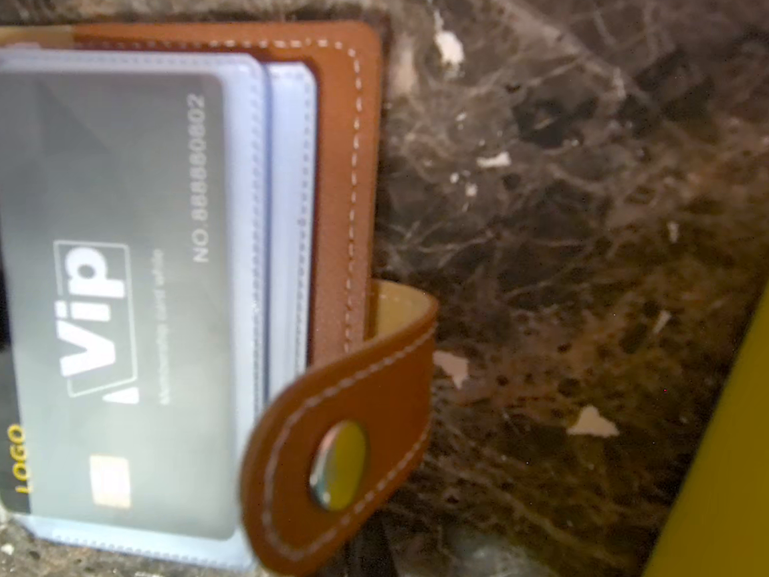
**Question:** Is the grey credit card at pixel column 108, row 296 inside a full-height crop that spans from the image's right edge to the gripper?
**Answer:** no

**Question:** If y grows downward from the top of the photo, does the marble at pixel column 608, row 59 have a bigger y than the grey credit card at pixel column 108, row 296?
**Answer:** no

